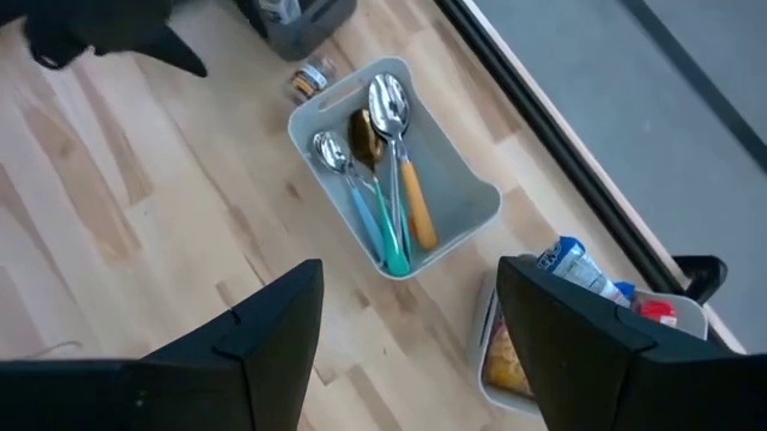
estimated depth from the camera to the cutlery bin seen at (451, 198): 18 in
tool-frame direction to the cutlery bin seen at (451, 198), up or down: down
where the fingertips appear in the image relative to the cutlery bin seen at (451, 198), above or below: below
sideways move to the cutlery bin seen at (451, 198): 3 in to the right
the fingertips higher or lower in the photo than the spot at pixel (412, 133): lower
